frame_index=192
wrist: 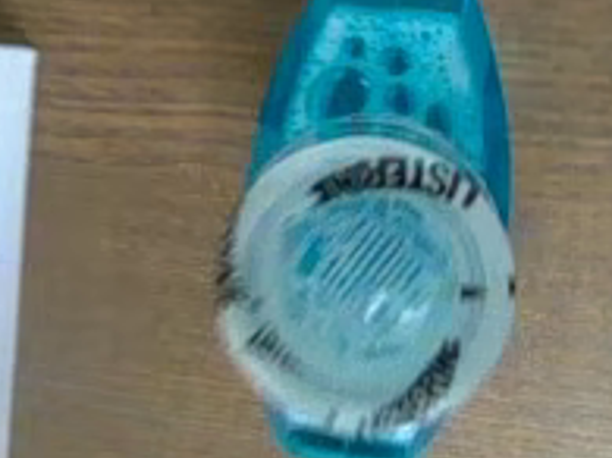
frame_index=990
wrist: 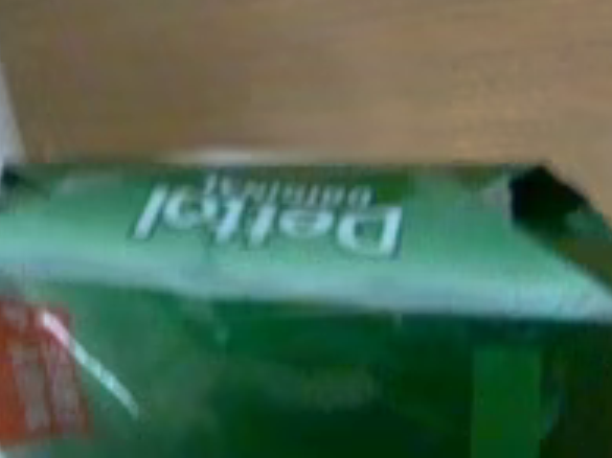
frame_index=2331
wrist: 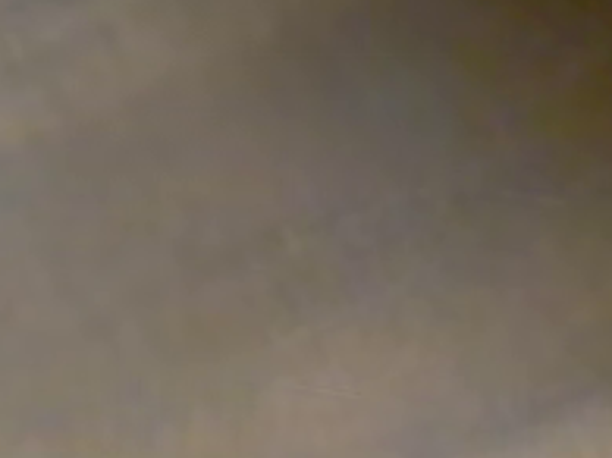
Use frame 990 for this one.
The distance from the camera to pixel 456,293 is 66 mm.
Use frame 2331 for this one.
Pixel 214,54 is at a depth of 605 mm.
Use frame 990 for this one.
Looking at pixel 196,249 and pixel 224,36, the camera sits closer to pixel 196,249.
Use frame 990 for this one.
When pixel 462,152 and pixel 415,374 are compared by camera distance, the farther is pixel 462,152.
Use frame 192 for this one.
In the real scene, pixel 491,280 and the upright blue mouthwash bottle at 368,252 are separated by 13 mm, point to point.
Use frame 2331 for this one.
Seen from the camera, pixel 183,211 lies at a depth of 566 mm.
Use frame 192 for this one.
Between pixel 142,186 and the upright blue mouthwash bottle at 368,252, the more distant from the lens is pixel 142,186.
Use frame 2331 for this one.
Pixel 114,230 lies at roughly 562 mm from the camera.
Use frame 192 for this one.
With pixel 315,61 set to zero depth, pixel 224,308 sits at -37 mm.
